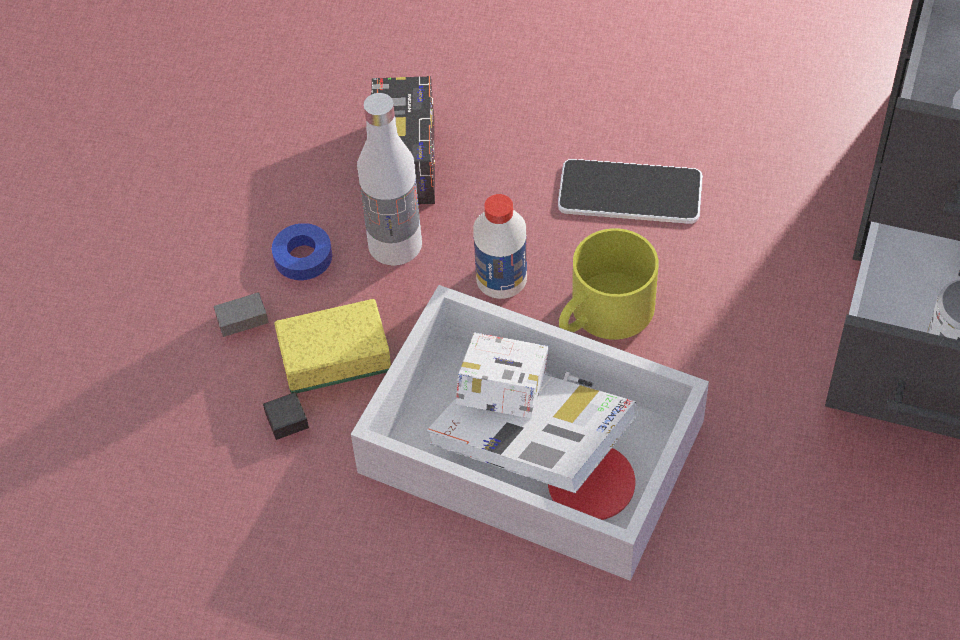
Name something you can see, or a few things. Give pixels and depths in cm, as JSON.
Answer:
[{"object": "bottle", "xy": [388, 187], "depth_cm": 183.3}, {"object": "box", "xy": [501, 375], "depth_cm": 174.4}]

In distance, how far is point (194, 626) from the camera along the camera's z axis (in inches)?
66.82

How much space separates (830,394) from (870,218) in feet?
0.978

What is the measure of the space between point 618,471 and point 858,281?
12.05 inches

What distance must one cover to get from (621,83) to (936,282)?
1.472 feet

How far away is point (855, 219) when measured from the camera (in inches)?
77.09

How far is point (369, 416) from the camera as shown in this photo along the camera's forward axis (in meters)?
1.741

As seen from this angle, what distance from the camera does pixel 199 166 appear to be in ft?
6.676

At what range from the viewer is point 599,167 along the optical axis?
2003mm

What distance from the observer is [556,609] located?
1.695m

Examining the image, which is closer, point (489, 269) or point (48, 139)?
point (489, 269)

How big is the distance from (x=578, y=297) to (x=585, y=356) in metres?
0.068

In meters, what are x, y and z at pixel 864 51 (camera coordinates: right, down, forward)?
(0.462, -0.322, 2.105)

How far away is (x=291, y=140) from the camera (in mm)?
2053

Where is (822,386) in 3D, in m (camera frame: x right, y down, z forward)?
(0.358, 0.070, 1.832)

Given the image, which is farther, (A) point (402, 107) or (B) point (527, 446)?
(A) point (402, 107)

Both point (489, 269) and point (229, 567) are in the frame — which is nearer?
point (229, 567)

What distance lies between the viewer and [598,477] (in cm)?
176.4
